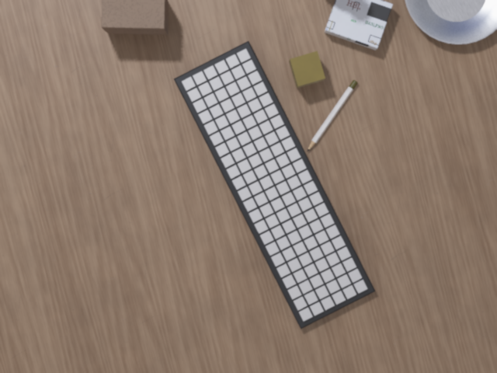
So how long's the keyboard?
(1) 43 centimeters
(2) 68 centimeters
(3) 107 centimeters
1
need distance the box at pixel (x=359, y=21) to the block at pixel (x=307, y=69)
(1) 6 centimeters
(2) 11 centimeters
2
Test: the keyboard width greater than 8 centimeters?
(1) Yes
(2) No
1
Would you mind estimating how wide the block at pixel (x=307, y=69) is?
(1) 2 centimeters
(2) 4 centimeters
2
